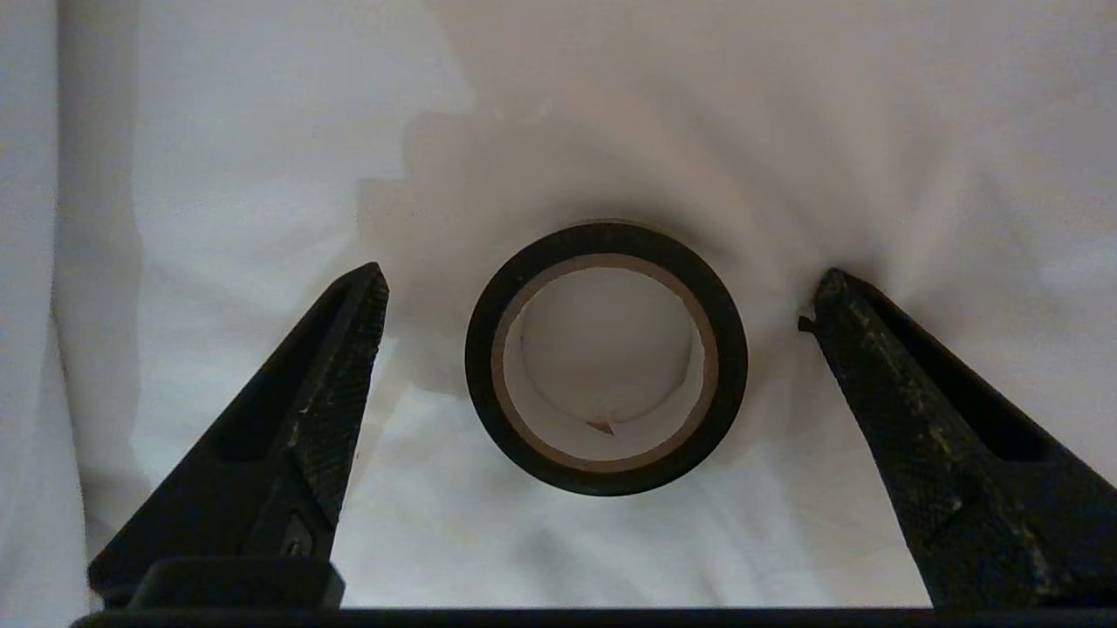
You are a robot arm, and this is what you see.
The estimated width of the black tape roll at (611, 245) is 5 centimeters.
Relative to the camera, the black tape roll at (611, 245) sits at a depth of 10 centimeters.
